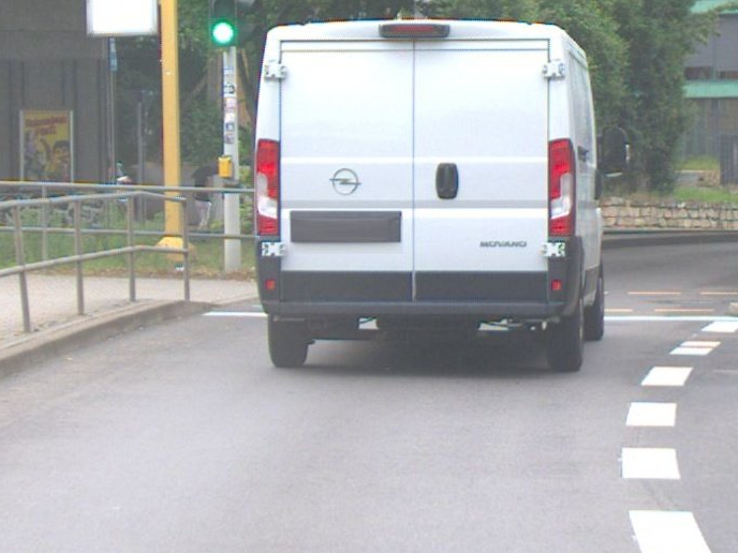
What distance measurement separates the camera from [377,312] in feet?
73.1

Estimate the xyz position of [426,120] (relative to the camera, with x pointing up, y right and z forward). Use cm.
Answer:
(94, 35, 2235)

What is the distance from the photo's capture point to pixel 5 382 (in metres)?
21.5

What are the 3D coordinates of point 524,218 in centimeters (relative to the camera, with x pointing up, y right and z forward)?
(35, 94, 2230)

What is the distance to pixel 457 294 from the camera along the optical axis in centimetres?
2237

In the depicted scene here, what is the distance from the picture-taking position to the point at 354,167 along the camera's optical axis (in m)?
22.4

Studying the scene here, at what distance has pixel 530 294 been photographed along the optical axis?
22305 mm

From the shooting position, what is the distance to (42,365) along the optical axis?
74.7 feet

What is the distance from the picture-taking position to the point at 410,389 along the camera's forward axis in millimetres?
21920

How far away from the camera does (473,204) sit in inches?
877

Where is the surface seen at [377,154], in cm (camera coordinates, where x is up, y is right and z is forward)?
(73, 5, 2238)

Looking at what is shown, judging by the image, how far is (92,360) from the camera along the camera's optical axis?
79.2ft
